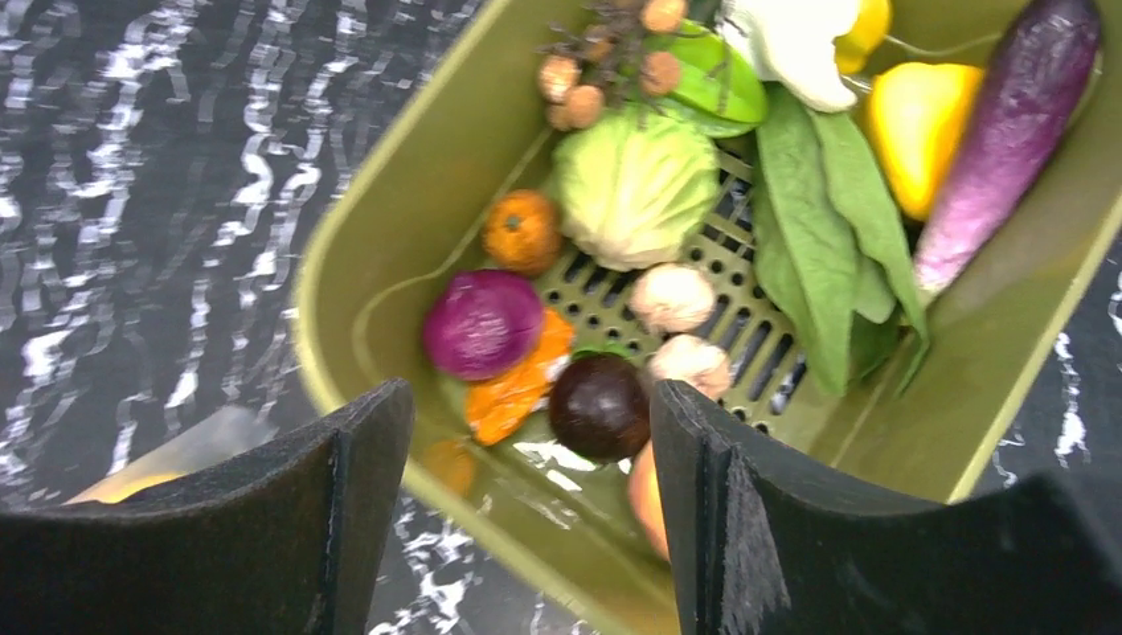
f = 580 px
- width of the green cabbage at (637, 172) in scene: 0.092 meters
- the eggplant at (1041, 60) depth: 0.267 meters
